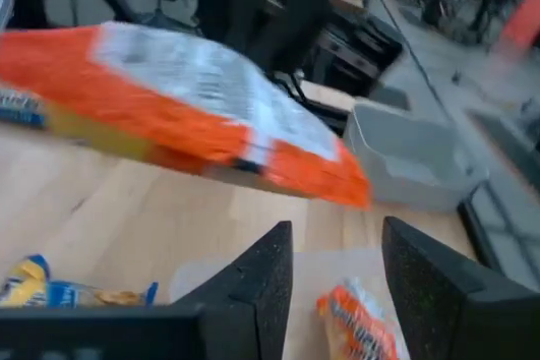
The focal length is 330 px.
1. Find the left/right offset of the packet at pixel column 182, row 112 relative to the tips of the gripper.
left 1.8 inches
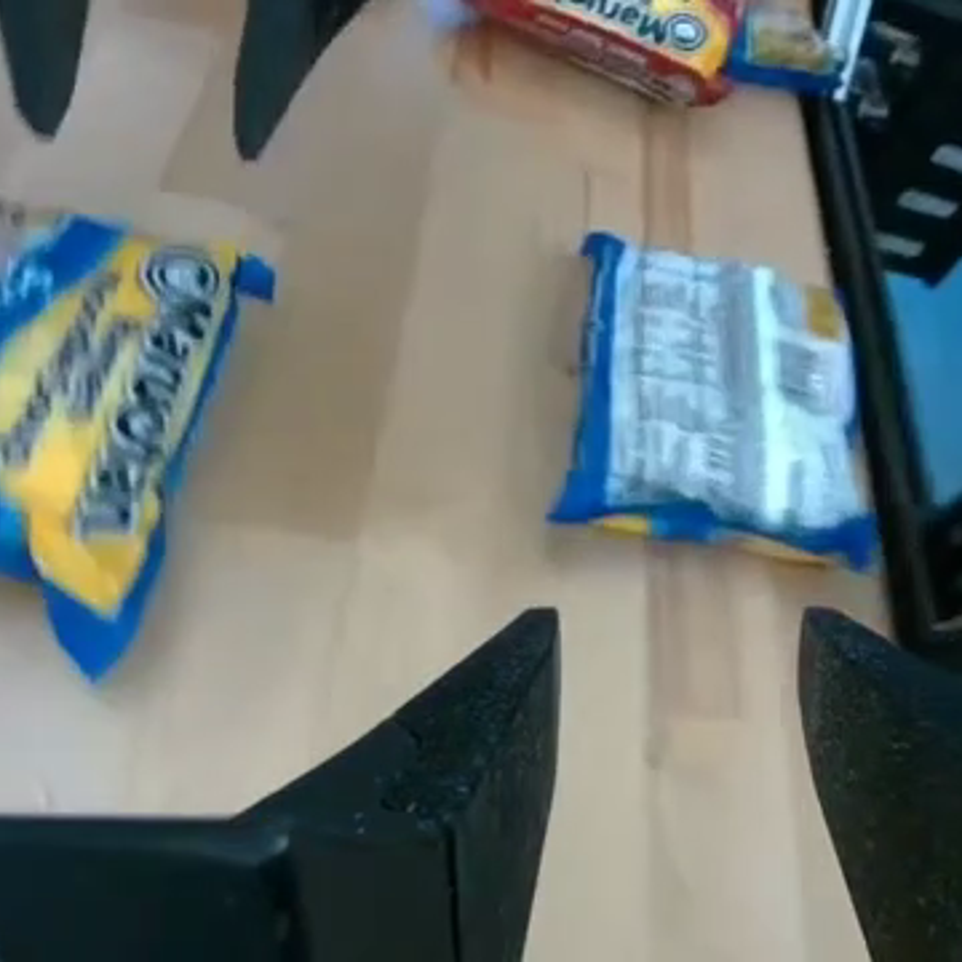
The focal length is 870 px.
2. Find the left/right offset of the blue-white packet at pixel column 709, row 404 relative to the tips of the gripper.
right 1.1 inches
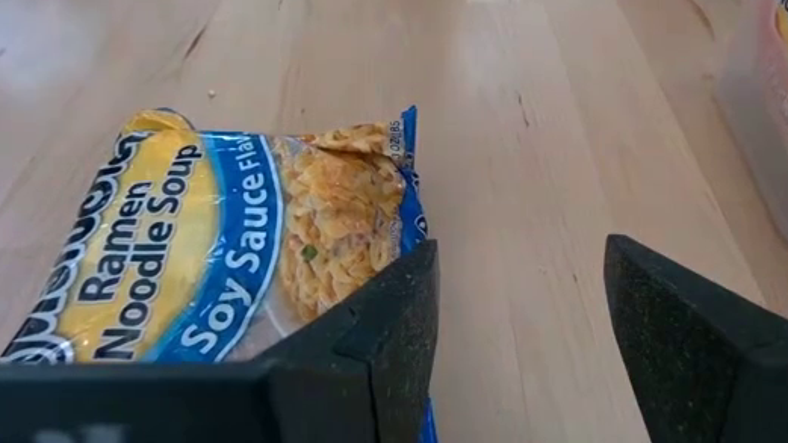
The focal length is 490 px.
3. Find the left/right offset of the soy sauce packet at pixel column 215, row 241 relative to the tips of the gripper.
left 3.3 inches
